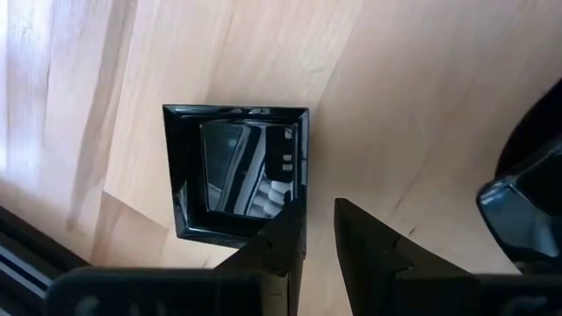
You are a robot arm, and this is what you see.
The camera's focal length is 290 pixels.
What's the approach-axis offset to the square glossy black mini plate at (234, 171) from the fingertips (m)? 0.021 m
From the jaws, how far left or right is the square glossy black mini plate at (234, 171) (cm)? 3.2 cm left
